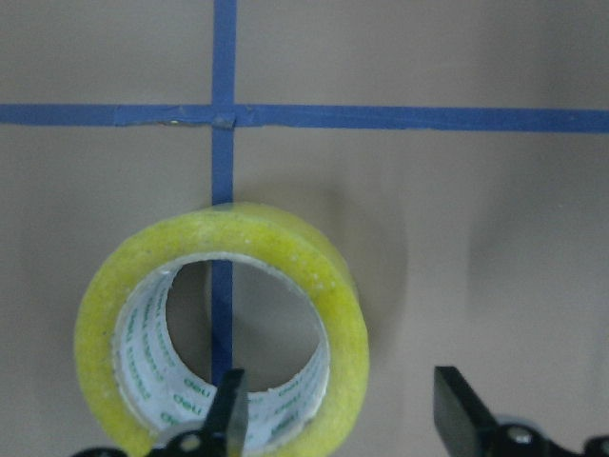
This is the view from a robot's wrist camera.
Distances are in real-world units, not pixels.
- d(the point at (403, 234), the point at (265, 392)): 10 centimeters
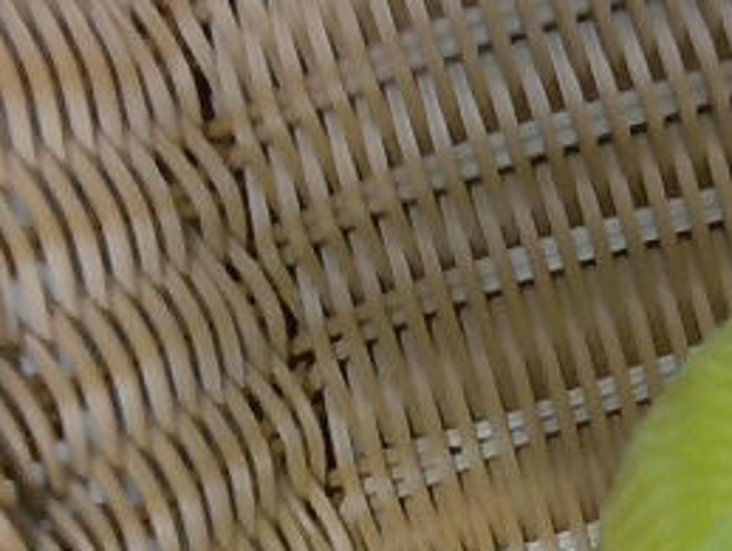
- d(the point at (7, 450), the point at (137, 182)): 5 centimeters
